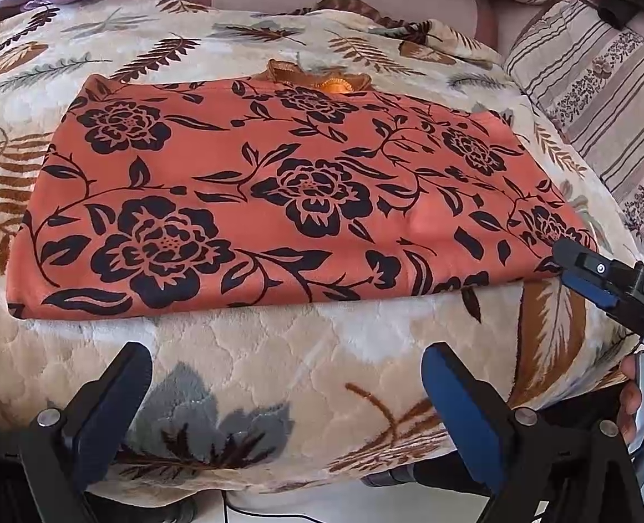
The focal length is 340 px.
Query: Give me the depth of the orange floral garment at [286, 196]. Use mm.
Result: ~200 mm.
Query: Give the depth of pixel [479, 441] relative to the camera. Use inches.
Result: ~2.9 in.
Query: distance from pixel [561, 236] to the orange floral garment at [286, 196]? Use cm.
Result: ~26.9 cm.
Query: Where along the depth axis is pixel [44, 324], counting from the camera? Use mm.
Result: ~139 mm.
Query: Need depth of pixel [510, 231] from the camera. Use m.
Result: ~0.244 m.
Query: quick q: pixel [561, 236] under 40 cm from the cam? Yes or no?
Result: Yes.
